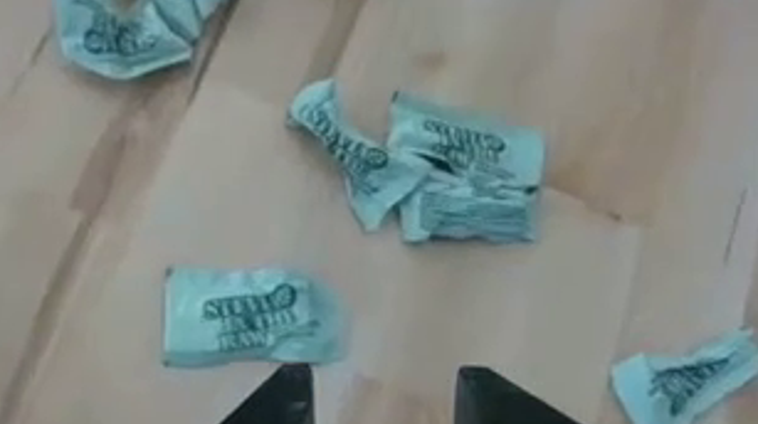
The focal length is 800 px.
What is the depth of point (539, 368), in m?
0.280
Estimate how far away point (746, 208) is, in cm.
31.3
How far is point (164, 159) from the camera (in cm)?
27.7
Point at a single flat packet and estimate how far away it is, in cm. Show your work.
Pixel: (248, 314)
Edges: (164, 316), (339, 316)
Size in the image = 339 - 164 = 175 px
Real size: about 5.8 cm
Depth = focal length * real size / size in the image = 800 * 5.8 / 175 = 26.5 cm
